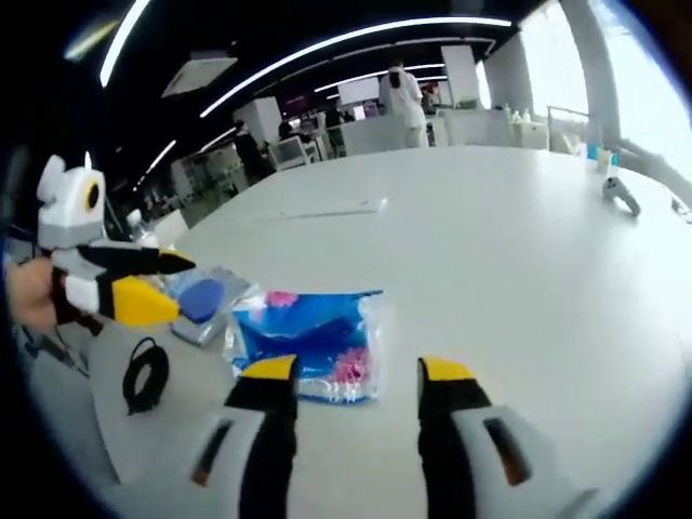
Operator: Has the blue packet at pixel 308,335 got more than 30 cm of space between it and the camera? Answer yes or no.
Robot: No
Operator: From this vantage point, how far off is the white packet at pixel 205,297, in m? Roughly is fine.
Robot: 0.27 m
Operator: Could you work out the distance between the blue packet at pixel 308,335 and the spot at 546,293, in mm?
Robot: 221 mm
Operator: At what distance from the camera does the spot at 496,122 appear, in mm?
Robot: 987 mm
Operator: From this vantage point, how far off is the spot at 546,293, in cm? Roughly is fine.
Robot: 16 cm
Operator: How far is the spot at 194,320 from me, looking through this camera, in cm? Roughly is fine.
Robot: 24 cm
